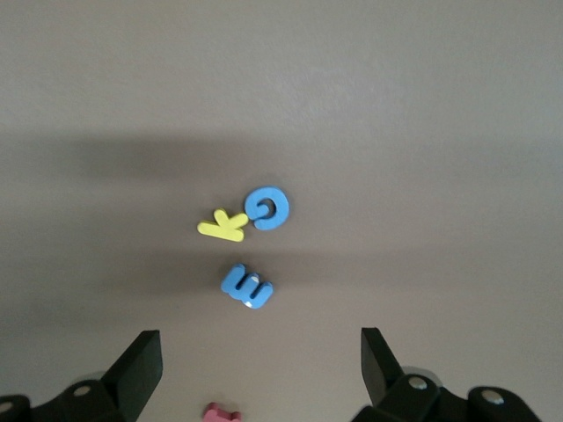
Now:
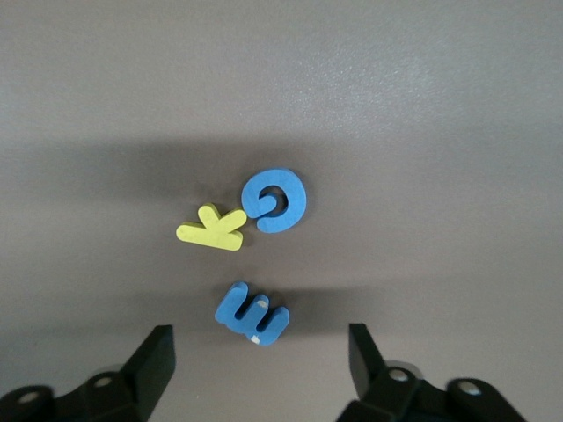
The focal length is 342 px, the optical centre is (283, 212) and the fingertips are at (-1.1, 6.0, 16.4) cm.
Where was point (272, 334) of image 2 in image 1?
[260, 300]
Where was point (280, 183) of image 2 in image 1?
[271, 196]
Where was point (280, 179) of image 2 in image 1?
[271, 194]
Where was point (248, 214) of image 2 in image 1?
[249, 216]
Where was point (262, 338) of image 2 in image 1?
[253, 303]
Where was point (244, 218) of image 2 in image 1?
[246, 219]
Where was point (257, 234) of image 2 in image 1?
[254, 230]
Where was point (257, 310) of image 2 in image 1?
[251, 283]
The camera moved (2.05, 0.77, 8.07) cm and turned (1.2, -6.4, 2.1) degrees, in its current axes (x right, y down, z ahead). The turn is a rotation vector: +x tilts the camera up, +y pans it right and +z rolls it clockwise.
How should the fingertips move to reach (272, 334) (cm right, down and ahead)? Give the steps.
Same point in image 1: (260, 300)
Lens distortion: small
Without the rotation = (260, 300) rotated by (-1.2, 6.4, -2.1) degrees = (302, 308)
Disparity in x = 302 - 272 = 30 px
Pixels from centre = 302 - 283 = 19 px
Depth = (focal length * move right - pixels from centre * move ahead) / disparity = (342 * 2.05 - 19 * 8.07) / 30 = (701.1 - 153.33) / 30 = 547.77 / 30 = 18.3 cm
Right of the camera = (x - centre x) * depth / focal length = (272 - 283) * 18.3 / 342 = -0.6 cm
Down from the camera = (y - centre y) * depth / focal length = (334 - 212) * 18.3 / 342 = 6.5 cm
Offset = (right, down, depth) - fingertips = (-0.6, 6.5, 18.3) - (-1.1, 6.0, 16.4) = (0.5, 0.5, 1.9) cm
Between the fingers? no
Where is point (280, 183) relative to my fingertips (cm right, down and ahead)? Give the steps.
Same point in image 1: (271, 196)
Lens distortion: small
Without the rotation = (271, 196) rotated by (-1.2, 6.4, -2.1) degrees = (309, 203)
Disparity in x = 309 - 280 = 29 px
Pixels from centre = 309 - 283 = 26 px
Depth = (focal length * move right - pixels from centre * move ahead) / disparity = (342 * 2.05 - 26 * 8.07) / 29 = (701.1 - 209.82) / 29 = 491.28 / 29 = 16.9 cm
Right of the camera = (x - centre x) * depth / focal length = (280 - 283) * 16.9 / 342 = -0.1 cm
Down from the camera = (y - centre y) * depth / focal length = (183 - 212) * 16.9 / 342 = -1.4 cm
Offset = (right, down, depth) - fingertips = (-0.1, -1.4, 16.9) - (-1.1, 6.0, 16.4) = (1.0, -7.4, 0.5) cm
Between the fingers? no
